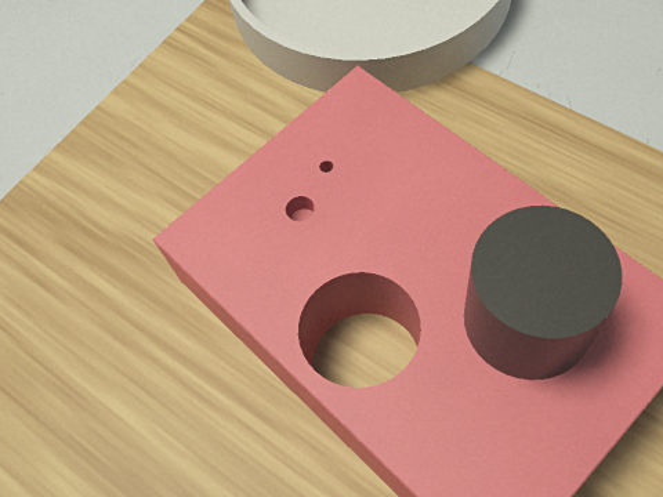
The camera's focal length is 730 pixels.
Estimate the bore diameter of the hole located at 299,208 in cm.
1.1
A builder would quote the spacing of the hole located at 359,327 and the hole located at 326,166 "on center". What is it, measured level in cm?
6.7
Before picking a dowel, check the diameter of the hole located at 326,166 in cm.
0.5
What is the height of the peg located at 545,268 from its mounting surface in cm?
3.8
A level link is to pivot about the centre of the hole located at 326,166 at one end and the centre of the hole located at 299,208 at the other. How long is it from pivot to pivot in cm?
2.1
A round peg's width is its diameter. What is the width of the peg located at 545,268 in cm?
4.2
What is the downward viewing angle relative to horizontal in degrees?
62
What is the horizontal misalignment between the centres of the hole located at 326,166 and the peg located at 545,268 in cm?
9.4
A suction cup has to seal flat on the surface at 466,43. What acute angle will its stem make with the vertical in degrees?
89
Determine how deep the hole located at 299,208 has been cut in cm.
1.0
